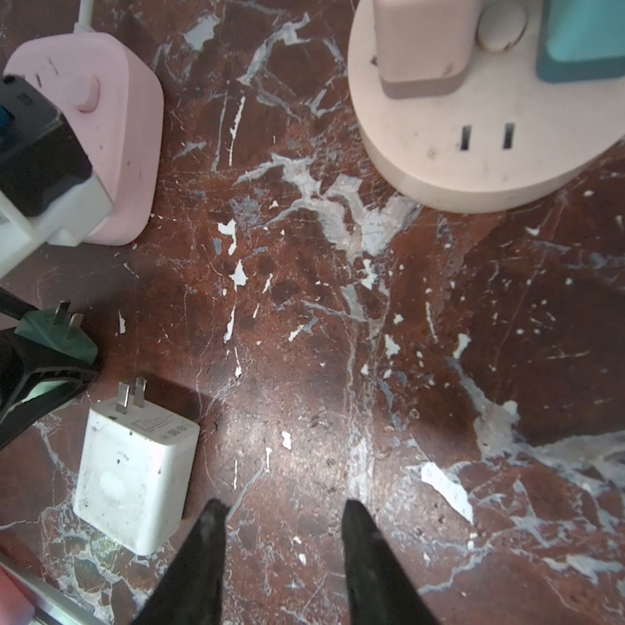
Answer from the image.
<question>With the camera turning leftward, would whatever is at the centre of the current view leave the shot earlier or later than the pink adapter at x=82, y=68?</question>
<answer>Earlier</answer>
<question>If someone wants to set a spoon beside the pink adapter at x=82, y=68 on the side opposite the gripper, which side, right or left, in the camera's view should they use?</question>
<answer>Left</answer>
